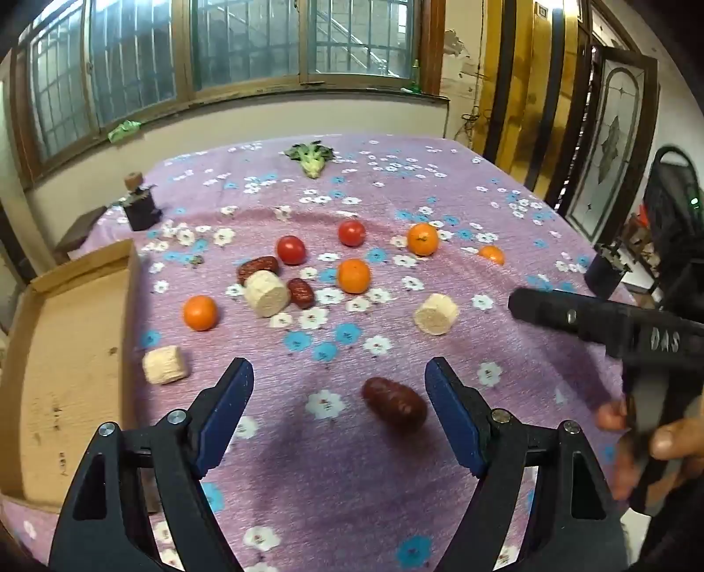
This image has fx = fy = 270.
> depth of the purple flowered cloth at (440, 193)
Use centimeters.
approx. 42.1 cm
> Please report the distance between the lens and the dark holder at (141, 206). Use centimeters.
approx. 32.3 cm
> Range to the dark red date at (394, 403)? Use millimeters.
approx. 155 mm
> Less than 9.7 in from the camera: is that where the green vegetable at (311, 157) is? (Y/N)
N
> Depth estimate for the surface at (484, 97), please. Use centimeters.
approx. 108.5 cm
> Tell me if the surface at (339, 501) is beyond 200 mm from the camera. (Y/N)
N
